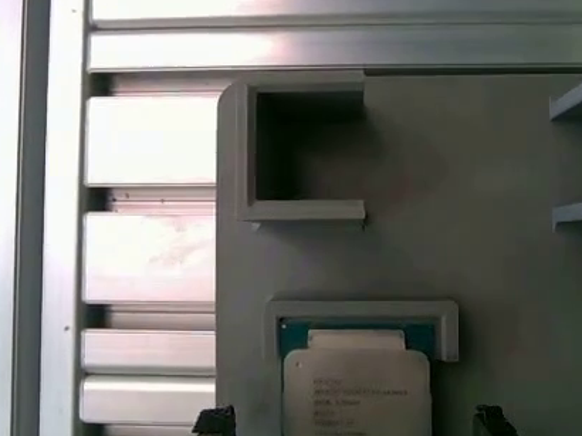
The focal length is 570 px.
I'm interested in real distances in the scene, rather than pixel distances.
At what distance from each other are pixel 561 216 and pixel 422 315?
0.053m

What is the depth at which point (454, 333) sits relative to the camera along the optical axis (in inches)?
6.47

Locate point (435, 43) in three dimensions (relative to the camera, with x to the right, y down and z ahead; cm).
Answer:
(4.9, -5.9, 18.6)

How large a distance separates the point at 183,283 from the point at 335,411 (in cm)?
6.6

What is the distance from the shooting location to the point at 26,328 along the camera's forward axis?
199 mm

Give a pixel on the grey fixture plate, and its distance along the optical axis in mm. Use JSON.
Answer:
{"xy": [508, 243], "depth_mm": 175}

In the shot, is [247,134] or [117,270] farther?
[117,270]

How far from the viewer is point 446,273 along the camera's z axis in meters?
0.177

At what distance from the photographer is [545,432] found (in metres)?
0.172

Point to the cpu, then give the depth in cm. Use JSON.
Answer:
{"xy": [357, 415], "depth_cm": 16.3}

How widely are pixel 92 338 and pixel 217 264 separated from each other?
5.2 centimetres

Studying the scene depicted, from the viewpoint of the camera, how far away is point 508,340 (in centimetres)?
17.4

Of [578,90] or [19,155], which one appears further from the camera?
[19,155]

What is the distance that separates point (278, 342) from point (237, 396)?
0.088 ft

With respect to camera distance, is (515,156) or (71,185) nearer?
(515,156)

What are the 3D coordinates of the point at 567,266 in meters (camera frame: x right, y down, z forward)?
(0.087, 0.015, 0.173)

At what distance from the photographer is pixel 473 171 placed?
17.7 cm

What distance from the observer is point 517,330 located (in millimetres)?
174

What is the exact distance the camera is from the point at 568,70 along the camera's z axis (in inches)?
7.15
